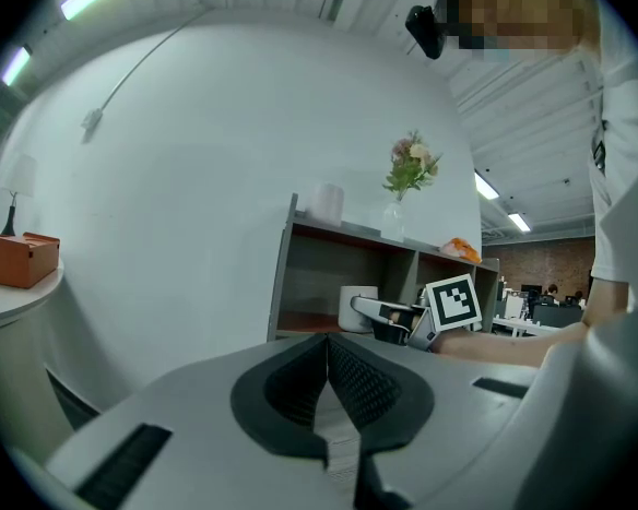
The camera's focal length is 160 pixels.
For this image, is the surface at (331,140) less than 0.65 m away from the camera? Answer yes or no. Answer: Yes.
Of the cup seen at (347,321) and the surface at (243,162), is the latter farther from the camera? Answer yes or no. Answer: Yes.
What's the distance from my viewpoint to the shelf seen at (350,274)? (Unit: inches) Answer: 18.3 in.
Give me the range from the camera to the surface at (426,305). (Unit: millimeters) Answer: 203 mm.
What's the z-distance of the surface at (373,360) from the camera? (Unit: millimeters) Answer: 70 mm.
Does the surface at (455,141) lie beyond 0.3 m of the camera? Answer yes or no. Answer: Yes.
